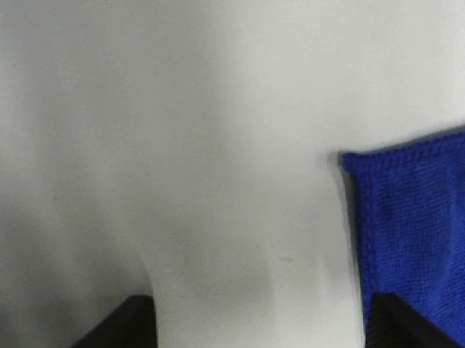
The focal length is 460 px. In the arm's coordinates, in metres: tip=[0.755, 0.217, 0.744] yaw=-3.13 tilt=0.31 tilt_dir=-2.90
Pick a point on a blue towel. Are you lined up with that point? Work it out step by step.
Blue towel: pixel (459, 240)
Going straight down, the gripper lands at: (240, 296)
Offset right in the picture ≈ 0.077 m
Offset up in the picture ≈ 0.010 m
Picture right, in the arm's axes = (cos(yaw), sin(yaw)) = (cos(-3.13), sin(-3.13)) = (-1.000, -0.012)
Picture up, in the arm's axes = (-sin(yaw), cos(yaw)) = (0.012, -1.000)
Move = offset right * picture right + offset up * picture up = 0.077 * (-1.000, -0.012) + 0.010 * (0.012, -1.000) = (-0.077, -0.011) m
Goal = tip + move = (0.755, 0.217) + (-0.077, -0.011) = (0.678, 0.206) m
Distance to move = sqrt((-0.077)^2 + (-0.011)^2) = 0.078 m
Lined up (within 0.02 m)? 0.078 >= 0.02, so no
